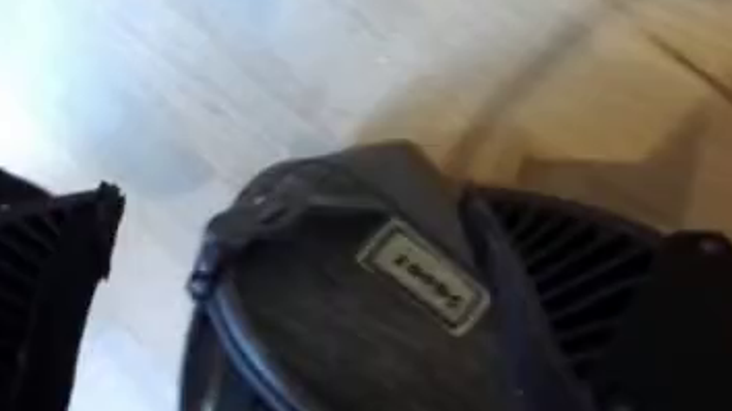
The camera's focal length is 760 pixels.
**Can you tell how far the spot at (276, 106) is from the camera in cm?**
28.3

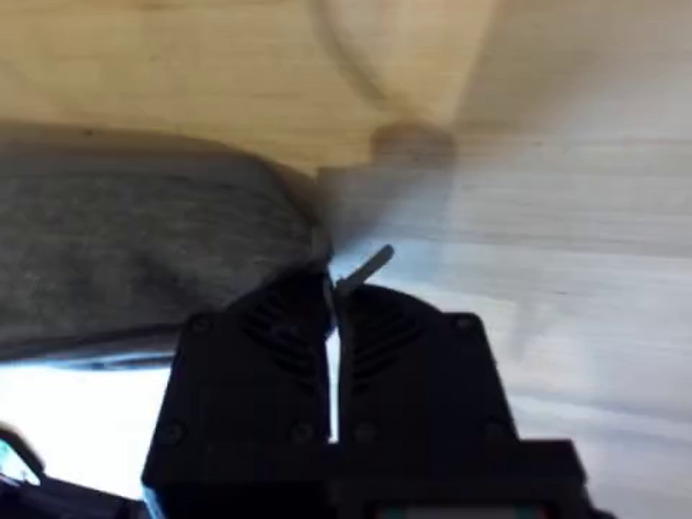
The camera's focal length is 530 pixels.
**Can you tell how far the spot at (146, 317) is from the camera in cm?**
19.7

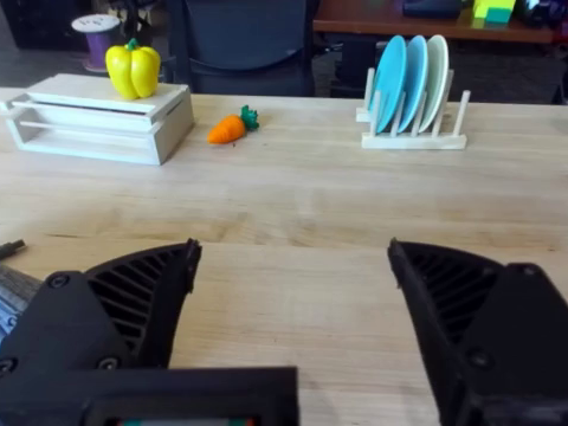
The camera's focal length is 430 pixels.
**Can you tell how far the spot at (14, 176) is from the camera in cm?**
49.5

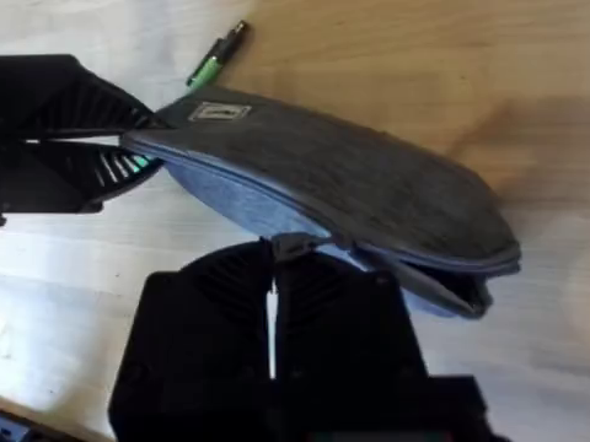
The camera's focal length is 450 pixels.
**Can you tell how far the spot at (418, 214) is from the camera in cm?**
21.8

